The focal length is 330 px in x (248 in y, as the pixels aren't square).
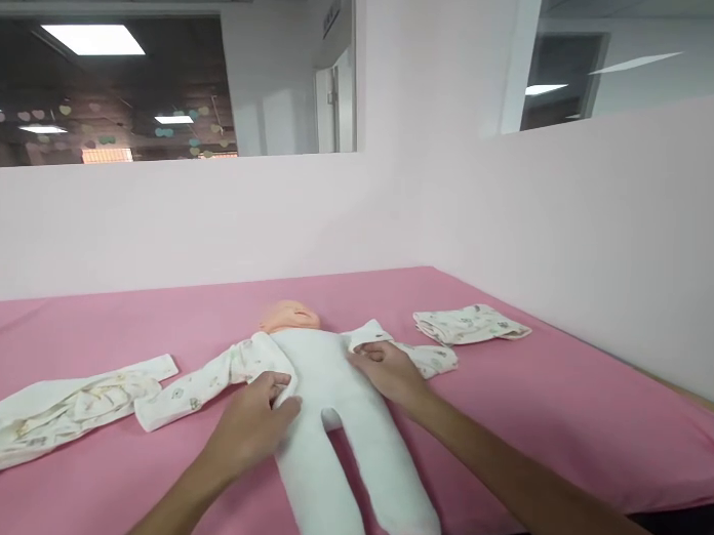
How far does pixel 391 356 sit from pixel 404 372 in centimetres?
3.7

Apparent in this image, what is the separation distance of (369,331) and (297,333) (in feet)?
0.379

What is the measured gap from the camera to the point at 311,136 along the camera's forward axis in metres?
2.009

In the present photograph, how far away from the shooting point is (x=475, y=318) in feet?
2.378

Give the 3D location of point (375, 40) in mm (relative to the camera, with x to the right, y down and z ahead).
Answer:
(42, -744, 794)

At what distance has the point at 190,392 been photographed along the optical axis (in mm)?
439

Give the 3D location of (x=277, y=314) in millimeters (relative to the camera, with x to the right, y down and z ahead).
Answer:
(-146, 112, 583)

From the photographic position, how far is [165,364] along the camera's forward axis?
1.759 ft

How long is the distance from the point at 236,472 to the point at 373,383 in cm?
19.9

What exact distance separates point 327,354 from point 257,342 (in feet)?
0.356

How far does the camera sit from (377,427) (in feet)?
1.264

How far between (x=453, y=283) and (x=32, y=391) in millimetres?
967

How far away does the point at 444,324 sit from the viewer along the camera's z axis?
2.276 feet

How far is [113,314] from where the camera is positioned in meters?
0.749

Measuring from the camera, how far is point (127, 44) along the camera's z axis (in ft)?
5.985

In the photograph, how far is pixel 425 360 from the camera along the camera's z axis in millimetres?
566

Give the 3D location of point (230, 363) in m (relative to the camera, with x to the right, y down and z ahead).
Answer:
(-0.192, 0.194, 0.477)
